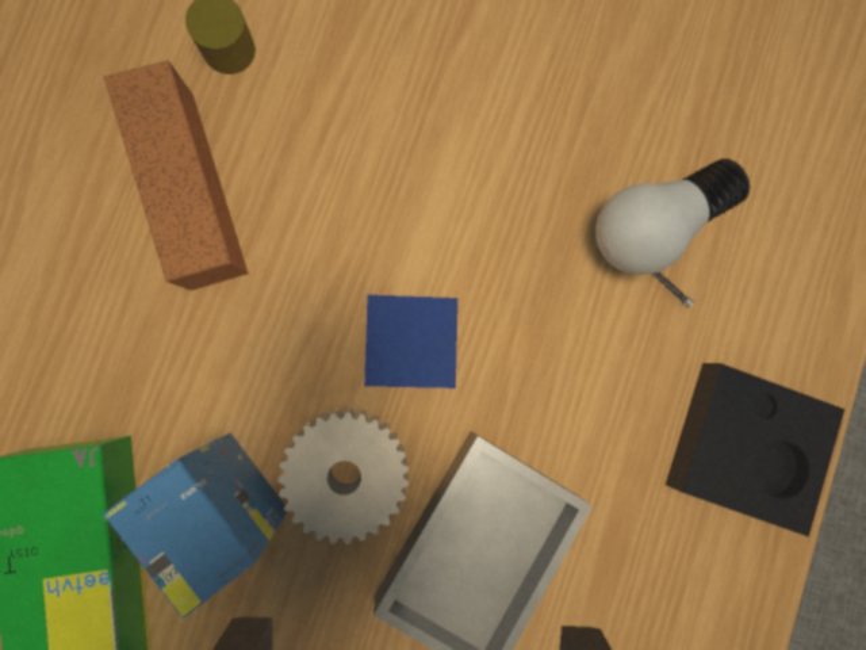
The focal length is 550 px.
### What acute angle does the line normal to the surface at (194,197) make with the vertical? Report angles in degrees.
about 0 deg

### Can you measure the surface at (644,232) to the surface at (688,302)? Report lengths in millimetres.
about 62 millimeters

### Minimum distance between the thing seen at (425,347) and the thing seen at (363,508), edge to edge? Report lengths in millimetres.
about 12 millimeters

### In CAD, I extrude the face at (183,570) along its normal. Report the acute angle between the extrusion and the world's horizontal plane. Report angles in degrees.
about 90 deg

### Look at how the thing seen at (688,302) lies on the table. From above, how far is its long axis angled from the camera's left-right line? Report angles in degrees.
about 42 deg

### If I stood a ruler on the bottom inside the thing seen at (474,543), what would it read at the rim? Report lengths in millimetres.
about 17 millimeters

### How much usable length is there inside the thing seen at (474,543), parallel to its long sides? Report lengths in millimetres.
about 85 millimeters

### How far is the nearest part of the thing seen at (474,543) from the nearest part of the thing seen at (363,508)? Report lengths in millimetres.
about 14 millimeters

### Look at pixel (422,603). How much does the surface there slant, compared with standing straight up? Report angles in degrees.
about 90 deg

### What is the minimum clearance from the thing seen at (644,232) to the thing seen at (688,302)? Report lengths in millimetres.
about 7 millimeters

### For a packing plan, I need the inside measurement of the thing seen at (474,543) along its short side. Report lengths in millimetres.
about 56 millimeters

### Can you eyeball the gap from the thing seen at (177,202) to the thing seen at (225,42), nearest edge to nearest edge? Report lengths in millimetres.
about 17 millimeters

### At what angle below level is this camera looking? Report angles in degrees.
about 84 deg

